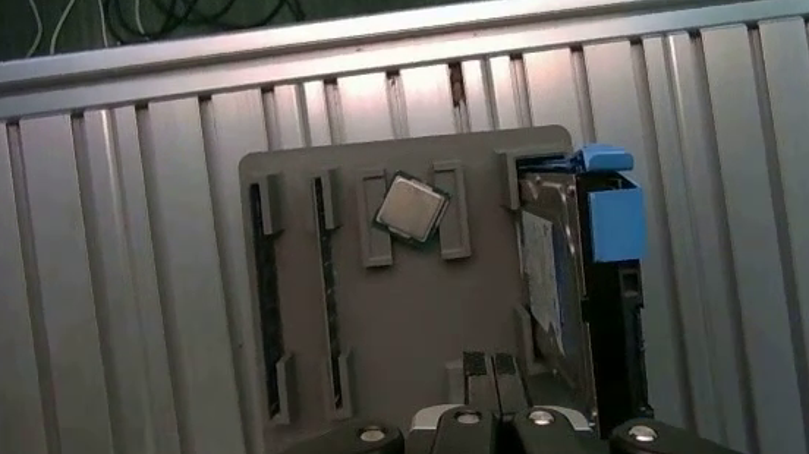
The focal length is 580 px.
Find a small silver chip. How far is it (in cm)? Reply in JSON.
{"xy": [412, 208], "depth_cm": 35.0}
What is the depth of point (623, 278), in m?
0.22
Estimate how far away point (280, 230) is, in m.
0.35
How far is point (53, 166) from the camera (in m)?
0.36
